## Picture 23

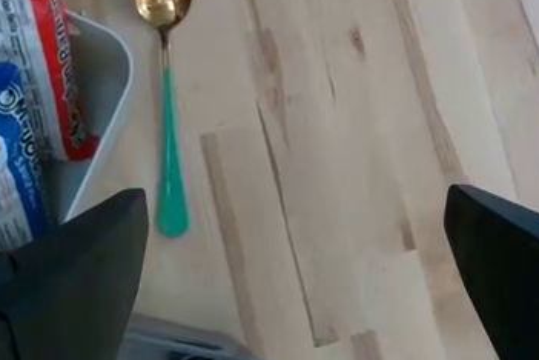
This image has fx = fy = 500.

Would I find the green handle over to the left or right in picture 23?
left

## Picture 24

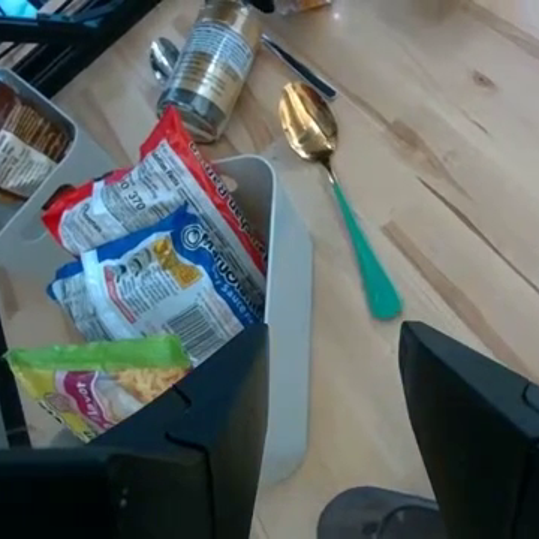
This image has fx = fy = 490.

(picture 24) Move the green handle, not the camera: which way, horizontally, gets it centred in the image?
left

